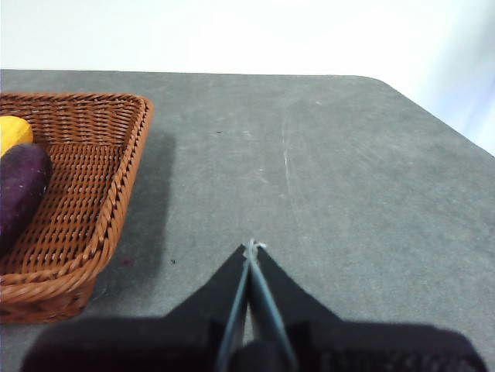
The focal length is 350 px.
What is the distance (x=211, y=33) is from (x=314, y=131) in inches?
12.18

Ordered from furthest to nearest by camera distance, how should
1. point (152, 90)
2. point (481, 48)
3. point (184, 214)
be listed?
point (481, 48) > point (152, 90) > point (184, 214)

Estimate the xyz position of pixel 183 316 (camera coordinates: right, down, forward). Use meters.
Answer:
(-0.015, 0.029, 0.077)

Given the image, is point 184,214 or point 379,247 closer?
point 379,247

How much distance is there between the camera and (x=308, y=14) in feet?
2.21

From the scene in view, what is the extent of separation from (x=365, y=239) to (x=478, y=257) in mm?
100

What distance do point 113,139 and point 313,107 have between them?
341 millimetres

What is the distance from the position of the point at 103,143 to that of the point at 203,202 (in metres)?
0.15

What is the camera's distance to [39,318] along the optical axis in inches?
8.96

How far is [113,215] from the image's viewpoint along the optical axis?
0.24 meters

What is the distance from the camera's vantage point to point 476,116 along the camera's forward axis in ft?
2.85

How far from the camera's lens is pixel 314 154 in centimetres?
46.0

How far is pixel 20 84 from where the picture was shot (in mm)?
597

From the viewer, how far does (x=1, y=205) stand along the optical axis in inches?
9.90

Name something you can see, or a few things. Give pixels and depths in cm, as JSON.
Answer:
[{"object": "eggplant", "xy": [19, 193], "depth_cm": 26.9}]

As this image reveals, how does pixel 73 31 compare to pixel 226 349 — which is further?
pixel 73 31

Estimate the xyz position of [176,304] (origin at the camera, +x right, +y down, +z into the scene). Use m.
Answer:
(-0.055, 0.086, 0.252)

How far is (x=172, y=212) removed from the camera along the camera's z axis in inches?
13.46
